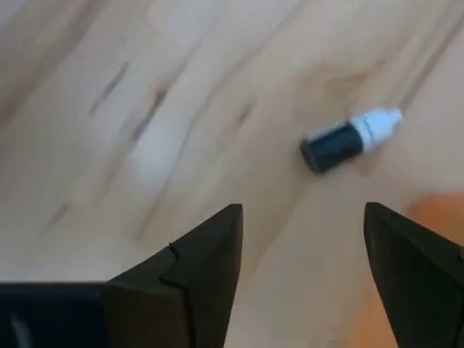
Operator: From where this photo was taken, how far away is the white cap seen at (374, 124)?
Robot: The camera is 0.153m from the white cap seen at (374, 124).
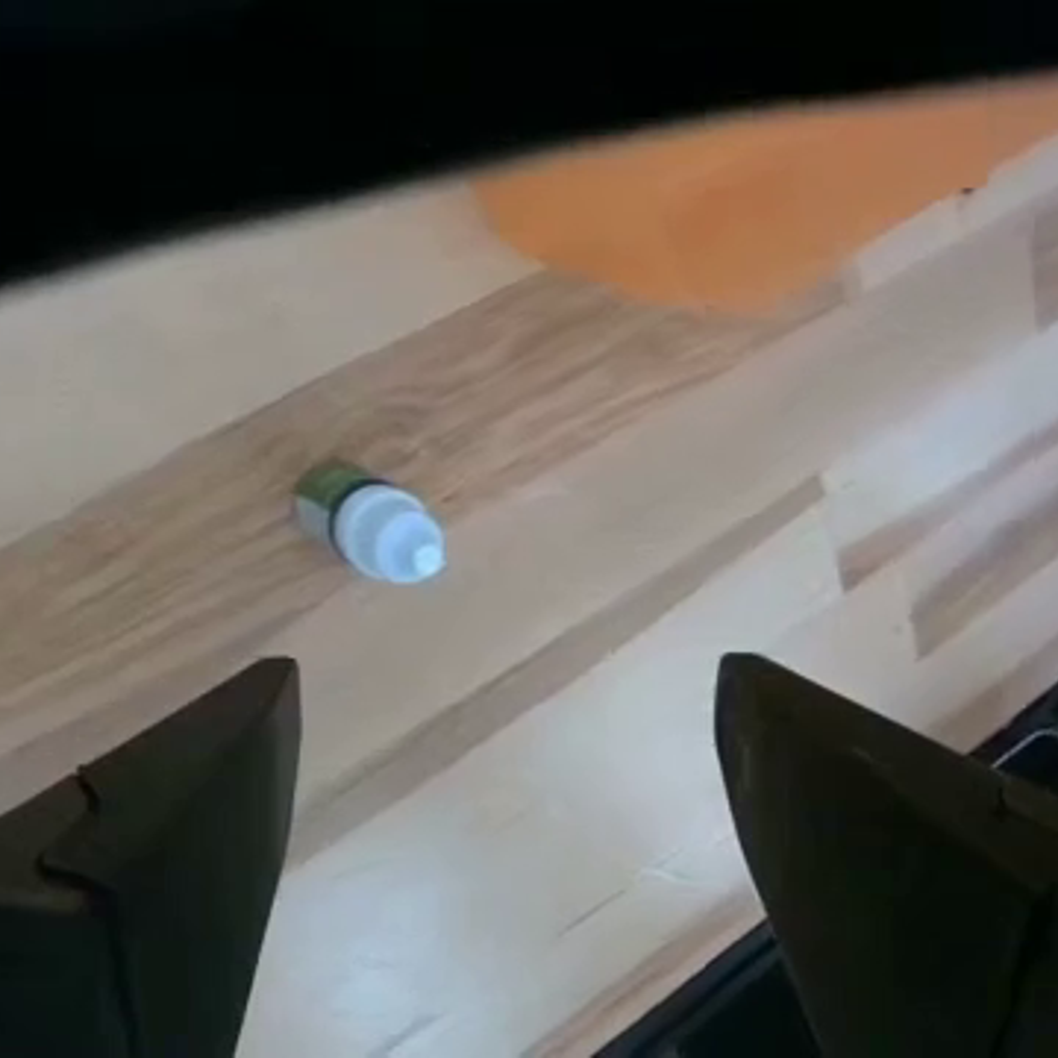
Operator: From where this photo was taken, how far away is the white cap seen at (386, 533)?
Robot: The camera is 0.180m from the white cap seen at (386, 533).
